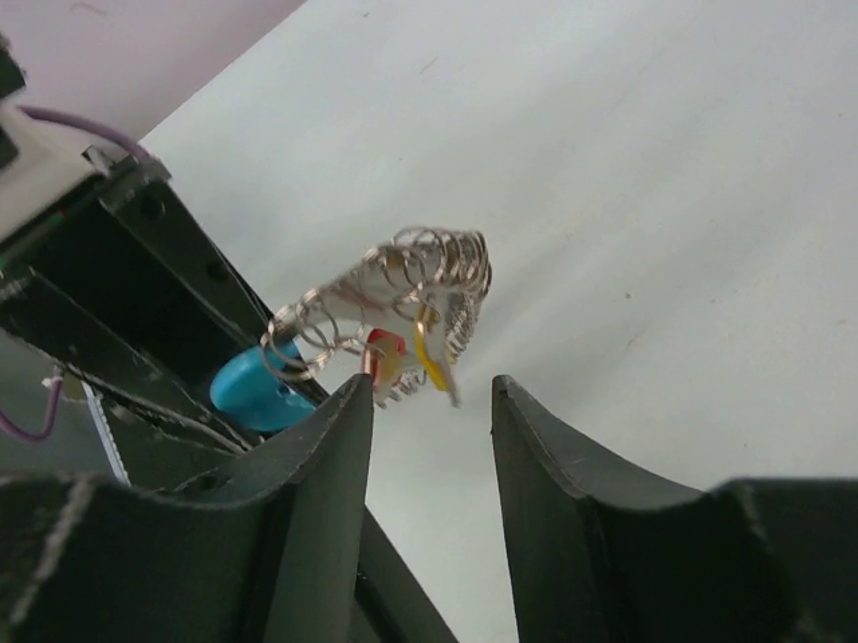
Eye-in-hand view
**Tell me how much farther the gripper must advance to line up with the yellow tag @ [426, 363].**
1.2 inches in the pointing direction.

